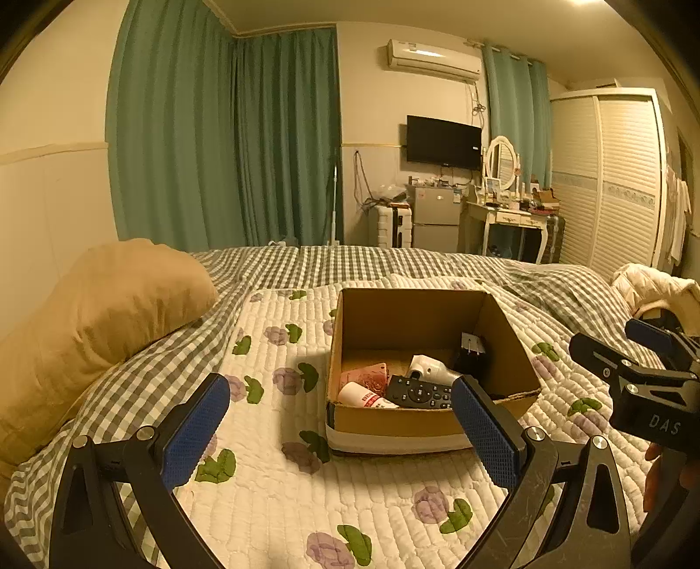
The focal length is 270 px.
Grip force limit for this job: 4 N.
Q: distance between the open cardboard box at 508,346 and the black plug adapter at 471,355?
5.2 cm.
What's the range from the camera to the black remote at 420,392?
29.2 cm.
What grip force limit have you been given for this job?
My grip force limit for this job is 4 N.
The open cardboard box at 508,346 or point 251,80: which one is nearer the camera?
The open cardboard box at 508,346.
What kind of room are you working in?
A bedroom
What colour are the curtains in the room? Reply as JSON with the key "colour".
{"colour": "teal green"}
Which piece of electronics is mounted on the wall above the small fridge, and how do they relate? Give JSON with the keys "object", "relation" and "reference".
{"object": "television", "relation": "above", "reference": "small fridge"}
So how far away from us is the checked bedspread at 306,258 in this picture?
69.9 cm.
